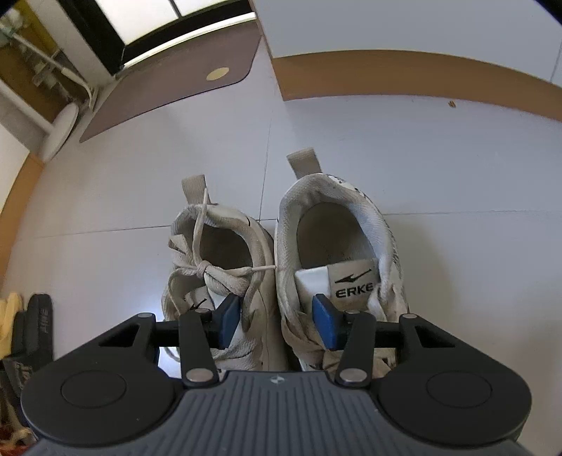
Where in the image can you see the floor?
(351,147)

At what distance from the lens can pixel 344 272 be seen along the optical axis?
5.13 inches

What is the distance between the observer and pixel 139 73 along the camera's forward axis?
2.173ft

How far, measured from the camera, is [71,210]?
43.4 centimetres

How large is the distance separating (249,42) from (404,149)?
0.511 meters

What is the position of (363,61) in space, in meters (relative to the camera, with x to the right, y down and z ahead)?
(0.119, -0.246, 0.288)

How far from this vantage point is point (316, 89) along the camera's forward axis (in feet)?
1.154

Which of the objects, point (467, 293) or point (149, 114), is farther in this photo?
point (149, 114)

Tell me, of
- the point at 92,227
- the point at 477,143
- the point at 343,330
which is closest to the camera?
the point at 343,330

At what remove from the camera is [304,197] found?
150 mm

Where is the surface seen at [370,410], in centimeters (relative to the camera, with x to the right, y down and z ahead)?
(2.0, 3.7, 4.4)

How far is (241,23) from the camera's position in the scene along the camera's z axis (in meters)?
0.604

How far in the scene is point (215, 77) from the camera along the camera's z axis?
47.8 centimetres

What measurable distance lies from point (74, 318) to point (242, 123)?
1.379ft

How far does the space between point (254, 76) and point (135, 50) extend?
0.628 meters

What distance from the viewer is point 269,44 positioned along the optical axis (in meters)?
0.272

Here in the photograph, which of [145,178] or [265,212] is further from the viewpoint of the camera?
[145,178]

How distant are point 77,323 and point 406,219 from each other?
48.4 cm
